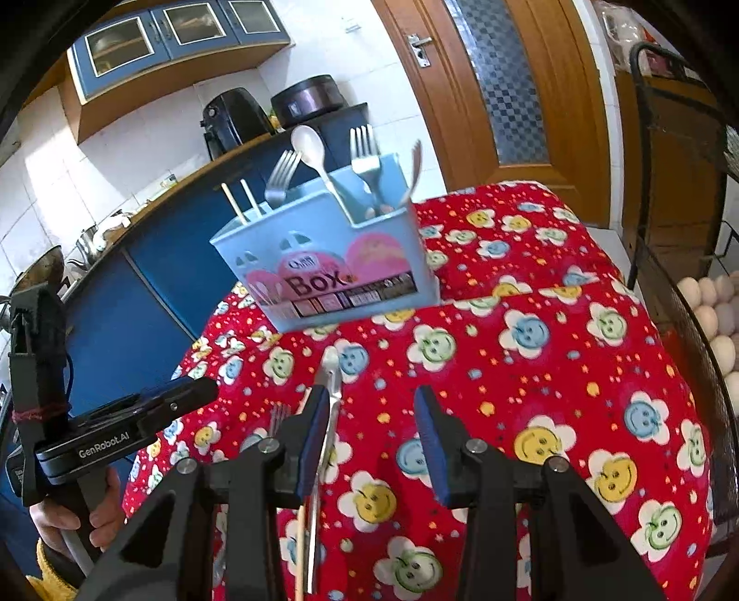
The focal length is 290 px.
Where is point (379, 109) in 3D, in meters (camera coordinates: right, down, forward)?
(0.046, -1.045, 1.116)

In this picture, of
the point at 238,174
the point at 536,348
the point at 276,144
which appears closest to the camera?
the point at 536,348

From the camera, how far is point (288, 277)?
24.7 centimetres

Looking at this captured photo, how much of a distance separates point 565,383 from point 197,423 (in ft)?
1.14

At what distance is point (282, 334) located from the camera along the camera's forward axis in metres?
0.30

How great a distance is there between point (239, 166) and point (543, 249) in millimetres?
802

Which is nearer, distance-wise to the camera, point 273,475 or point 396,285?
point 273,475

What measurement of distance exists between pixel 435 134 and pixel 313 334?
1266 millimetres

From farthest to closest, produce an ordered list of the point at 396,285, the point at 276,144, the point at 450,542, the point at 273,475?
the point at 276,144, the point at 396,285, the point at 450,542, the point at 273,475

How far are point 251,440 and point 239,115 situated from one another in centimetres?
110.8

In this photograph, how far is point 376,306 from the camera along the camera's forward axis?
0.867 feet

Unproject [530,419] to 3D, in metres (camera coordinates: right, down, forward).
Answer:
(0.099, 0.061, 0.148)

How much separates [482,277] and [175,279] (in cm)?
66.9

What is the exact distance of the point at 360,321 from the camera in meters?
0.26

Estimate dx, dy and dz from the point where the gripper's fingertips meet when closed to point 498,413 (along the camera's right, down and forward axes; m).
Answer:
(0.081, 0.022, 0.033)

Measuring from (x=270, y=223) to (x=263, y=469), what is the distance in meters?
0.20

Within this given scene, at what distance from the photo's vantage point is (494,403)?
0.17 meters

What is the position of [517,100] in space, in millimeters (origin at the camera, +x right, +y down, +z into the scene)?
(631, -945, 810)

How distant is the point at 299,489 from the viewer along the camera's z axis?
0.216 feet

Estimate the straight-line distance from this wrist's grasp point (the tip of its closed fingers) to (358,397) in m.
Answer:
0.09

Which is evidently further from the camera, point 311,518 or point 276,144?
point 276,144

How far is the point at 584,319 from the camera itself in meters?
0.17

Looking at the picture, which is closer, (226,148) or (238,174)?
(238,174)

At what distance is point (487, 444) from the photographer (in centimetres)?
7.6

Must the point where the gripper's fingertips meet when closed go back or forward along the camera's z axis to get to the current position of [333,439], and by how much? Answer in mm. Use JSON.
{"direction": "forward", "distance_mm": 68}

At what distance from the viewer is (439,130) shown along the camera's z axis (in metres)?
1.07

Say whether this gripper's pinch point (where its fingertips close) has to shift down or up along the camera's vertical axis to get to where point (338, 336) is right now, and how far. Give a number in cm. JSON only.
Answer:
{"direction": "up", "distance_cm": 2.2}
